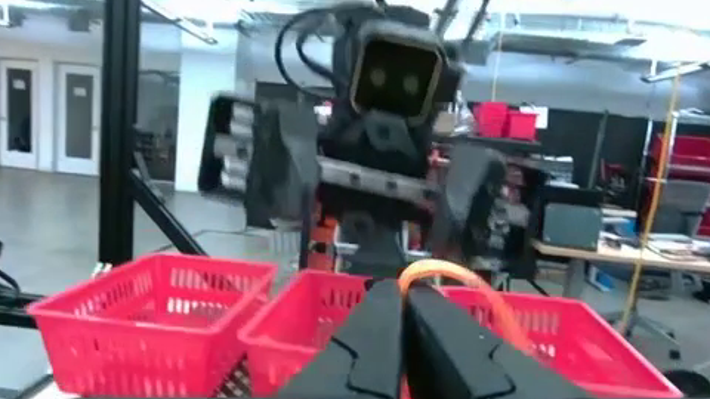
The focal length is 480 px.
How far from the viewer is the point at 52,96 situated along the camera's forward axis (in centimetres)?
468.8

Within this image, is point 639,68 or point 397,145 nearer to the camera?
point 397,145

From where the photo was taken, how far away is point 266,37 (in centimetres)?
472.3

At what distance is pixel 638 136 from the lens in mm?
3931

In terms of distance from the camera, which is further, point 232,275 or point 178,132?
point 178,132

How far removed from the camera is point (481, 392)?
0.190 feet

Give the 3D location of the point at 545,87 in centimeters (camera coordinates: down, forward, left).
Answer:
(-107.6, 463.6, -183.5)

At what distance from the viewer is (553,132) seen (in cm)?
407.5

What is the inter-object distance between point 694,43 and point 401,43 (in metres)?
5.415

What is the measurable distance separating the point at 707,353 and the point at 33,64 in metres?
6.003

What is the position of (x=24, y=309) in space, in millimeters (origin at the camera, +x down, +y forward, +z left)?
(162, 681, 484)

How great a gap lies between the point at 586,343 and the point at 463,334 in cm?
31.6

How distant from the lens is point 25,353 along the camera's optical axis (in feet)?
7.048

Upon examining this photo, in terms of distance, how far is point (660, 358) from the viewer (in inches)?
106.60

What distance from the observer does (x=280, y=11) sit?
473.0 cm

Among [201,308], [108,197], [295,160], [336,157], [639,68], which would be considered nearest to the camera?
[295,160]

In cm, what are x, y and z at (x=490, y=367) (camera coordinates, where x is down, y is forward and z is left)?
(2.3, 6.4, -1.8)

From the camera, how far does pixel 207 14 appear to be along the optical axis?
15.452 feet

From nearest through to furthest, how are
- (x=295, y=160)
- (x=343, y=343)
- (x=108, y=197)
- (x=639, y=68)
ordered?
1. (x=343, y=343)
2. (x=295, y=160)
3. (x=108, y=197)
4. (x=639, y=68)

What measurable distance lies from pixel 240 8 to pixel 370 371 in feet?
16.873

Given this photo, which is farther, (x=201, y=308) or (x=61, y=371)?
(x=201, y=308)

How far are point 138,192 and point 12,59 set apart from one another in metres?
5.221

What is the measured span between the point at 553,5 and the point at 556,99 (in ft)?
2.914
